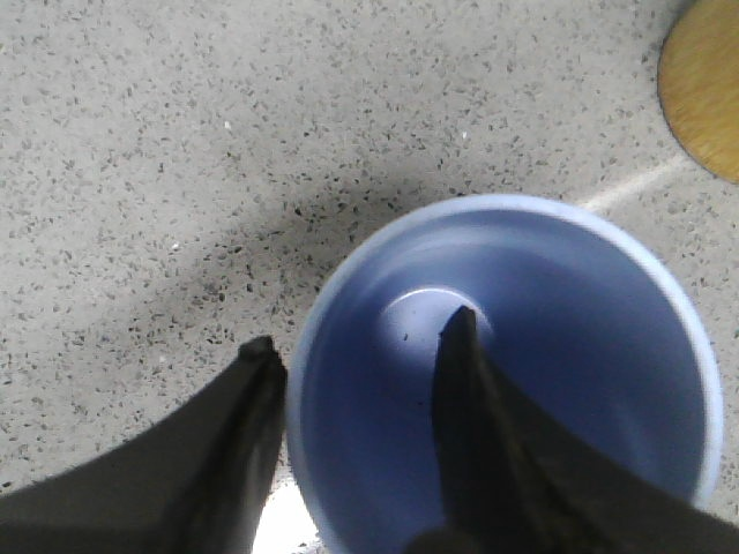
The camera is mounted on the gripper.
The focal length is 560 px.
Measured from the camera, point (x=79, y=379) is 204 mm away.
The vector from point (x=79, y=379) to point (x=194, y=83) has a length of 116 mm.
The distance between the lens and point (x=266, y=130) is 214 mm.
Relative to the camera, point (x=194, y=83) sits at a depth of 215 mm.
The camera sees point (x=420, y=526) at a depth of 124 mm.
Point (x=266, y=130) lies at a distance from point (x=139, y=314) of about 82 mm.
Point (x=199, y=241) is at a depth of 209 mm.
